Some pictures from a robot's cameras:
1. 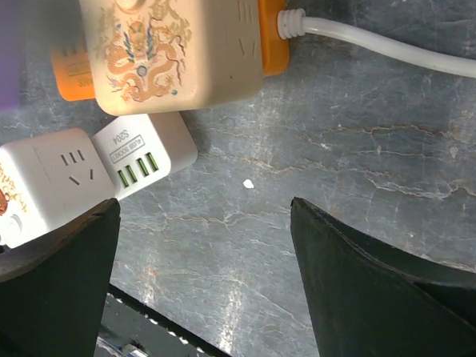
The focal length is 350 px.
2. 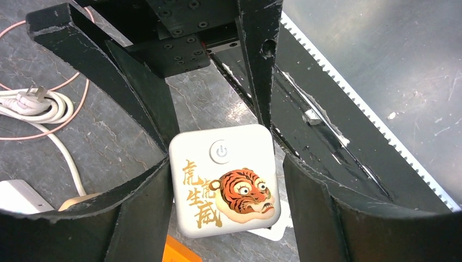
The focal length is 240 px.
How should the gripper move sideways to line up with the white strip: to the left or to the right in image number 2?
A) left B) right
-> B
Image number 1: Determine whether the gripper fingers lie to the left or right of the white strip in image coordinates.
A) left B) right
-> B
